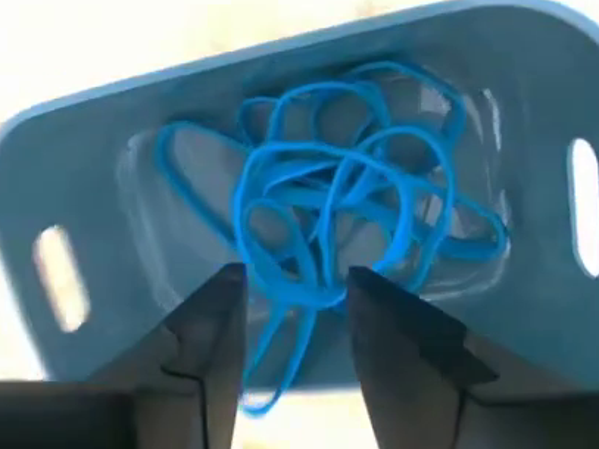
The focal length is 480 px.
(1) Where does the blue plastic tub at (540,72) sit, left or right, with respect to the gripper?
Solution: Right.
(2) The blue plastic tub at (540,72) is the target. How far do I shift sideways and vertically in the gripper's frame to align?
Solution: 0.058 m to the right, then 0.045 m up.
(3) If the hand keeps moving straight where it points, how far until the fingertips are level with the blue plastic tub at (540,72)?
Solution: About 0.021 m.
